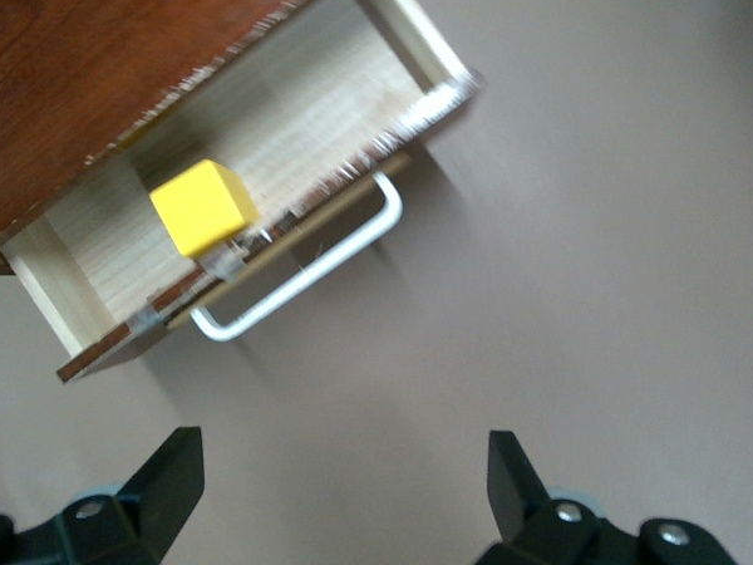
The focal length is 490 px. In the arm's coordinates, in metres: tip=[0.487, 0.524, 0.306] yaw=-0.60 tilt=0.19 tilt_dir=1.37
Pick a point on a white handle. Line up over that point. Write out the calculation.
White handle: pixel (377, 226)
Where the gripper would land: (392, 343)
Gap right in the image ≈ -0.002 m
Gap up in the image ≈ 0.095 m
Image right, in the arm's axes = (cos(yaw), sin(yaw)) = (cos(-0.60), sin(-0.60)) = (0.825, -0.565)
Image up, in the arm's axes = (-sin(yaw), cos(yaw)) = (0.565, 0.825)
Move = gap right * image right + gap up * image up = -0.002 * (0.825, -0.565) + 0.095 * (0.565, 0.825) = (0.052, 0.080) m
New position = tip + move = (0.487, 0.524) + (0.052, 0.080) = (0.539, 0.604) m
Length of the move = sqrt(0.052^2 + 0.080^2) = 0.095 m
Lined up before moving (within 0.02 m)? 0.095 >= 0.02, so no
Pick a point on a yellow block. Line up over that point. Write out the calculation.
Yellow block: pixel (205, 206)
Where the gripper would land: (392, 343)
Gap right in the image ≈ -0.112 m
Gap up in the image ≈ 0.107 m
Image right, in the arm's axes = (cos(yaw), sin(yaw)) = (cos(-0.60), sin(-0.60)) = (0.825, -0.565)
Image up, in the arm's axes = (-sin(yaw), cos(yaw)) = (0.565, 0.825)
Move = gap right * image right + gap up * image up = -0.112 * (0.825, -0.565) + 0.107 * (0.565, 0.825) = (-0.032, 0.152) m
New position = tip + move = (0.487, 0.524) + (-0.032, 0.152) = (0.455, 0.676) m
Length of the move = sqrt((-0.032)^2 + 0.152^2) = 0.155 m
Lined up before moving (within 0.02 m)? 0.155 >= 0.02, so no
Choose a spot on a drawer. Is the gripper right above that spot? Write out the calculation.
Drawer: pixel (319, 107)
Where the gripper would land: (392, 343)
Gap right in the image ≈ -0.045 m
Gap up in the image ≈ 0.188 m
Image right, in the arm's axes = (cos(yaw), sin(yaw)) = (cos(-0.60), sin(-0.60)) = (0.825, -0.565)
Image up, in the arm's axes = (-sin(yaw), cos(yaw)) = (0.565, 0.825)
Move = gap right * image right + gap up * image up = -0.045 * (0.825, -0.565) + 0.188 * (0.565, 0.825) = (0.069, 0.181) m
New position = tip + move = (0.487, 0.524) + (0.069, 0.181) = (0.556, 0.705) m
Length of the move = sqrt(0.069^2 + 0.181^2) = 0.194 m
Lined up (within 0.02 m)? 0.194 >= 0.02, so no
